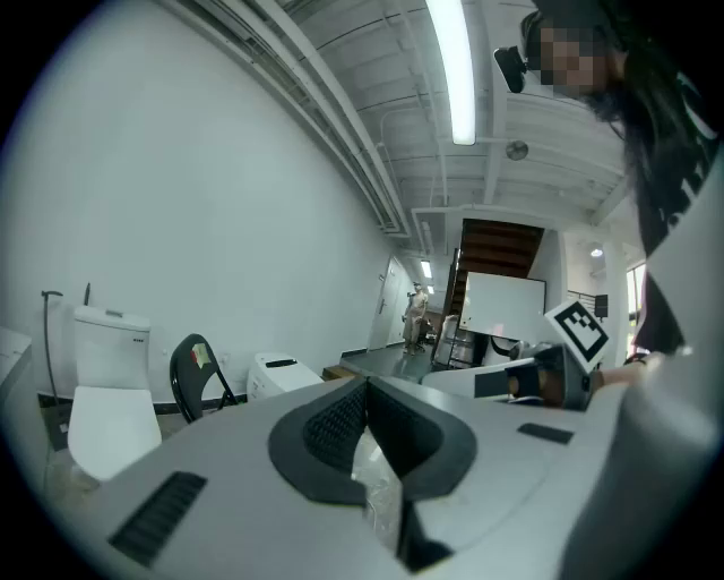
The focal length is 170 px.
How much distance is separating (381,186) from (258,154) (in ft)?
4.795

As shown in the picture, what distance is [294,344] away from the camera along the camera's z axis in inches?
66.22

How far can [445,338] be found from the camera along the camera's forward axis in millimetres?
2790

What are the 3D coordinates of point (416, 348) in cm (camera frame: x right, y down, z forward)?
(152.4, 163.9, 476.1)

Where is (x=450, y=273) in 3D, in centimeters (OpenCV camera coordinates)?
(200.4, -44.0, 373.0)

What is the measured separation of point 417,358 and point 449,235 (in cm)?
285.8

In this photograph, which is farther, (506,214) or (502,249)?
(502,249)

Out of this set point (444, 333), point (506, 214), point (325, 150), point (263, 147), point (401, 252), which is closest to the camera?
point (263, 147)

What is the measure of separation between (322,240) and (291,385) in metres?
1.447

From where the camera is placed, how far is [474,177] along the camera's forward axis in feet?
5.514

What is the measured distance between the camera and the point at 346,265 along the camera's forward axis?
7.479 feet

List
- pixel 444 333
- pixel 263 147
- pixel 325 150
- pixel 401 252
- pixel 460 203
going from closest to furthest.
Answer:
pixel 263 147
pixel 325 150
pixel 460 203
pixel 444 333
pixel 401 252

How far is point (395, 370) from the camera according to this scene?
263.9 centimetres

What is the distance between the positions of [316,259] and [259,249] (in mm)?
652

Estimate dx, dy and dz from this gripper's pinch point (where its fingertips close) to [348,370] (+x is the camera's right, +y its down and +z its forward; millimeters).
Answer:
(-230, 1055, 2169)

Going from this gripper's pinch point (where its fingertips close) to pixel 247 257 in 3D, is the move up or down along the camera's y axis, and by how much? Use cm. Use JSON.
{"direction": "up", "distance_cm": 31.5}

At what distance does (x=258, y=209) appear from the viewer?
44.10 inches

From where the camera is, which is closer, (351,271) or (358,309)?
(351,271)

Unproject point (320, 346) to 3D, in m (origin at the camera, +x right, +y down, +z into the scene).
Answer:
(-0.553, 0.674, 2.057)

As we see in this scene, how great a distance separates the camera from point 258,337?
1300 millimetres

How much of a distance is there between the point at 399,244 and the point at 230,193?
342.0 centimetres

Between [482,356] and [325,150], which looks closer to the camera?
[325,150]

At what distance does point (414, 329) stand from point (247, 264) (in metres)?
4.006

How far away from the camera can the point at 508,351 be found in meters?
2.053

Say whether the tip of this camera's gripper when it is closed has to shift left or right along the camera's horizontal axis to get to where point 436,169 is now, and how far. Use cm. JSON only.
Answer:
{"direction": "right", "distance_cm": 87.9}

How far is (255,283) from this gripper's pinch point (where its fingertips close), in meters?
1.419

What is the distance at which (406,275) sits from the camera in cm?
479.4
